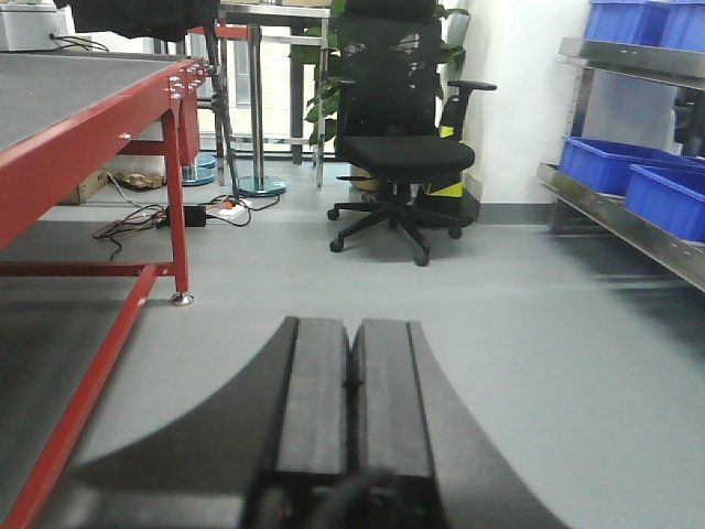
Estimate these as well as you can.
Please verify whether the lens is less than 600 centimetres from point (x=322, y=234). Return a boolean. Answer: true
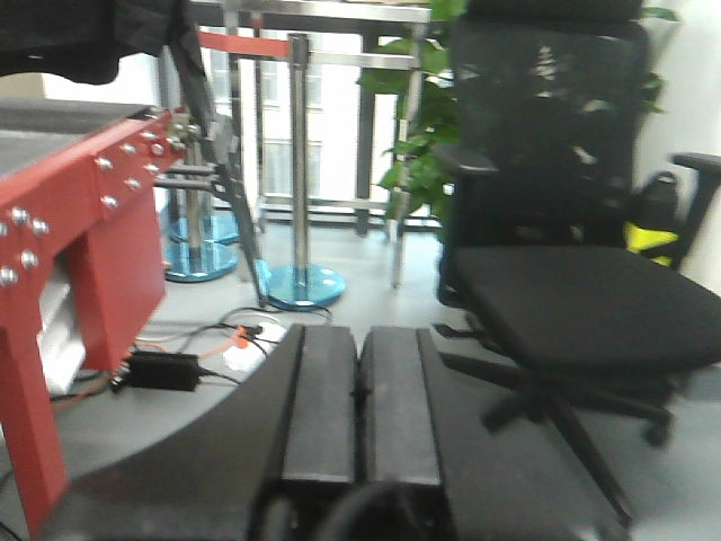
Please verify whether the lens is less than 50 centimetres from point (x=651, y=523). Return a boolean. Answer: false
